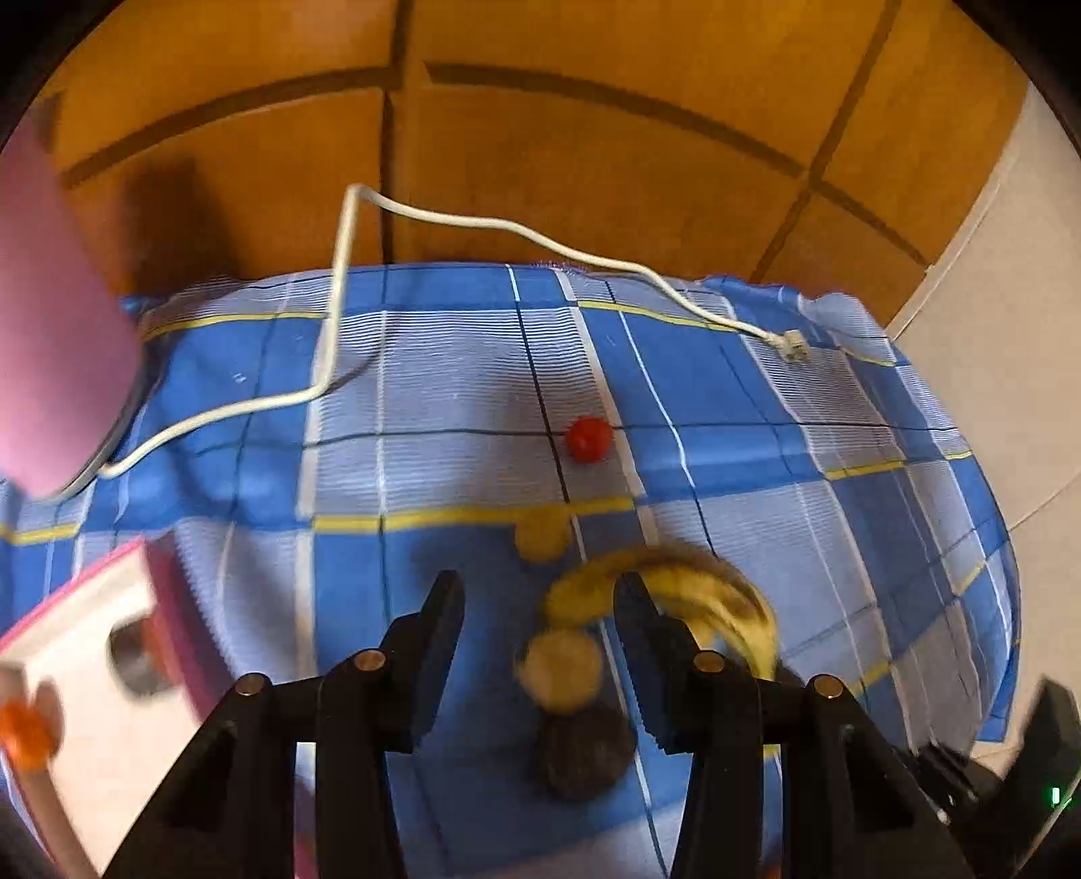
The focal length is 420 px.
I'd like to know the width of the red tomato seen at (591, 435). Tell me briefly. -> Looks like 2.5 centimetres.
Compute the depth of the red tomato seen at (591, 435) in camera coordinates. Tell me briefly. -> Estimated at 21.6 centimetres.
